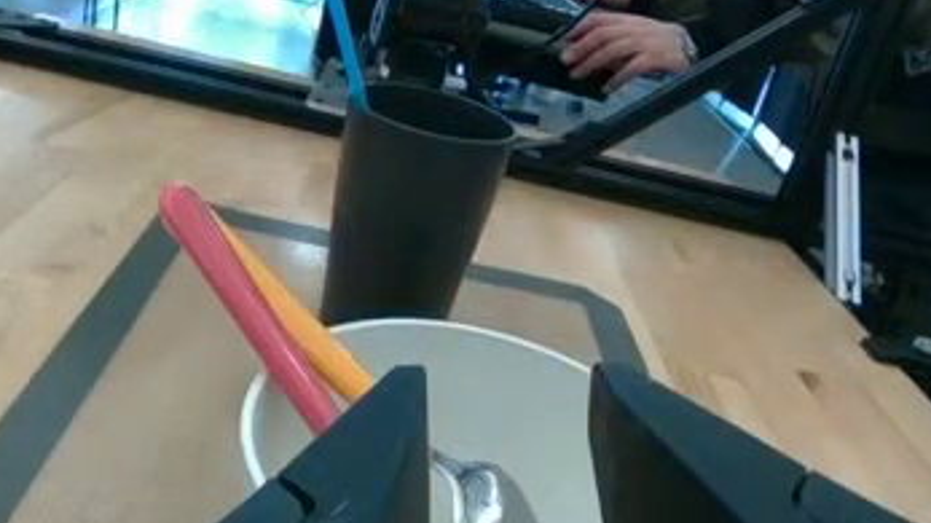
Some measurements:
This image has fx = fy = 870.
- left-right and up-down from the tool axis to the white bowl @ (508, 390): right by 22 mm; down by 112 mm
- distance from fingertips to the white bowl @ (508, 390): 228 mm
